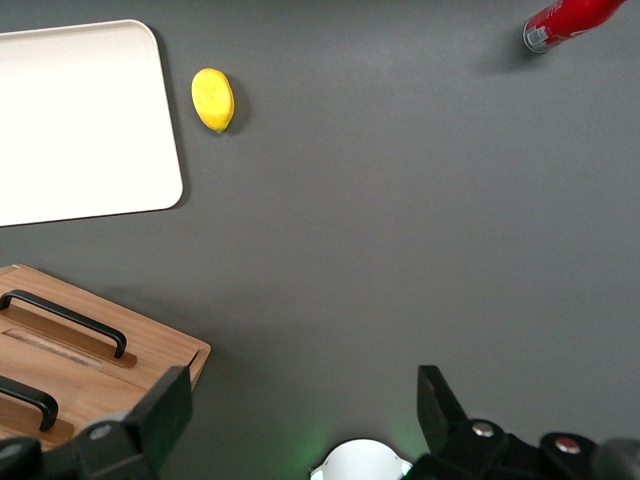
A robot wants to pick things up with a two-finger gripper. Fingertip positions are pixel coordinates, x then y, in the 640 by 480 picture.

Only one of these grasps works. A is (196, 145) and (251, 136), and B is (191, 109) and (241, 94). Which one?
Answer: B

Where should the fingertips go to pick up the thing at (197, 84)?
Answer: [[192, 107], [240, 96]]

